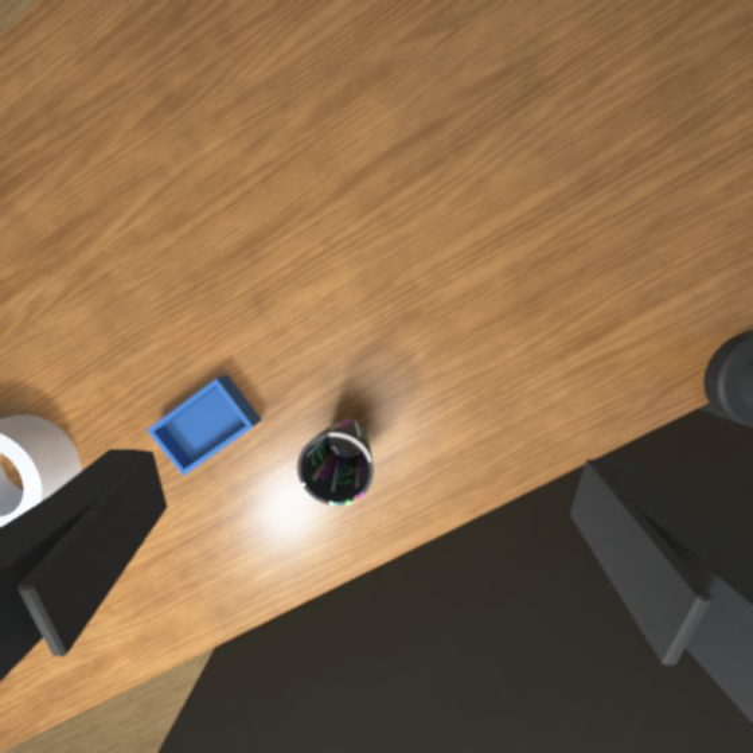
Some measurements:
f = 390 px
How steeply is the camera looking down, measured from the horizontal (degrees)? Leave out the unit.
79
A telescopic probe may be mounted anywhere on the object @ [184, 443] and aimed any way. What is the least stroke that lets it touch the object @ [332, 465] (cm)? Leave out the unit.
6.6
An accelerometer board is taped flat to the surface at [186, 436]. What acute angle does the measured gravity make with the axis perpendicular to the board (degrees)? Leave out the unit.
0
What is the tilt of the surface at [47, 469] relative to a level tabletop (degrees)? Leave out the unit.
90
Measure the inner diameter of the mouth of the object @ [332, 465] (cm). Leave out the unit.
5.9
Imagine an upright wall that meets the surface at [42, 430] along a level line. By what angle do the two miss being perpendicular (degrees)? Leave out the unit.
90
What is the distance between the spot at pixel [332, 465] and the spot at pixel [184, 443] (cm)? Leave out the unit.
16.3
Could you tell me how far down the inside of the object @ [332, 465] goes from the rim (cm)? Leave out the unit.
7.4
